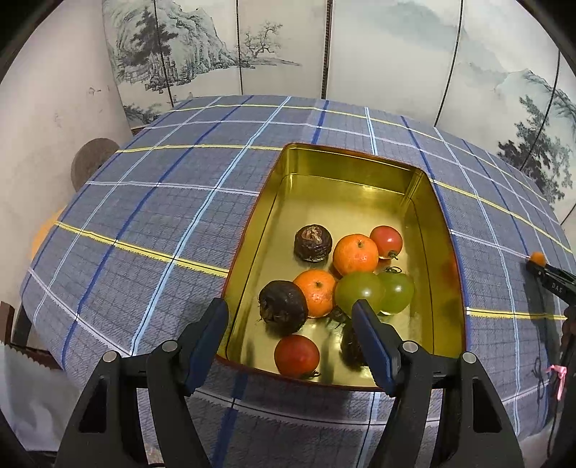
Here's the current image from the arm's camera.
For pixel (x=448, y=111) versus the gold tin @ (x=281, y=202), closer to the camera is the gold tin @ (x=281, y=202).
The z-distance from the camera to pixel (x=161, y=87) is 94 centimeters.
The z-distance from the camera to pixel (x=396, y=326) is 17 centimeters.
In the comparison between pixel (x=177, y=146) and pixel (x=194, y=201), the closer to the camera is pixel (x=194, y=201).
